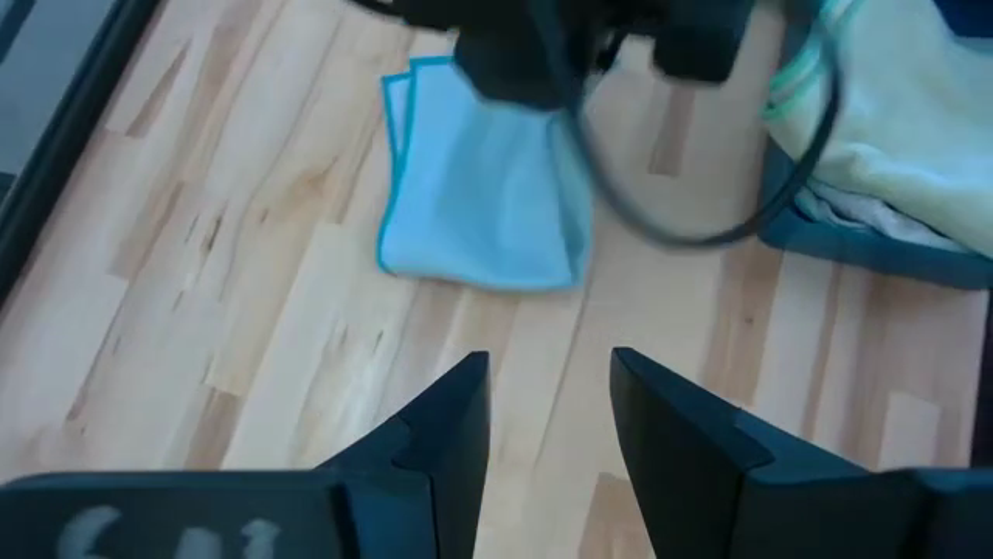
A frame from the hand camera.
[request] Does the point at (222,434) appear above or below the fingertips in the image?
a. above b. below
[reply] b
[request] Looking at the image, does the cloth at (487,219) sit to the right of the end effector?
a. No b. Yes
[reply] a
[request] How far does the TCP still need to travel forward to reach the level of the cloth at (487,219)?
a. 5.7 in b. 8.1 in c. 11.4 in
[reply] c
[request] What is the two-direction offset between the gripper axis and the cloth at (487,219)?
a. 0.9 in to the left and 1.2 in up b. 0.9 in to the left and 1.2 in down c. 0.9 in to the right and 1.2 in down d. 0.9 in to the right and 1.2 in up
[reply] b
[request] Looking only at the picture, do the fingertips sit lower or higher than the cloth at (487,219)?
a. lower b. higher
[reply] a
